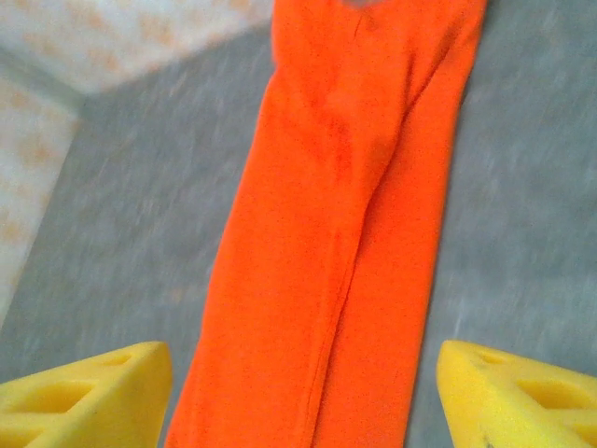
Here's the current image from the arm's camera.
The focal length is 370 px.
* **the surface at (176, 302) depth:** 33.6 centimetres
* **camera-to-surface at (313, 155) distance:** 28.5 centimetres
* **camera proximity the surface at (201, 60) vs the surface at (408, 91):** the surface at (408, 91)
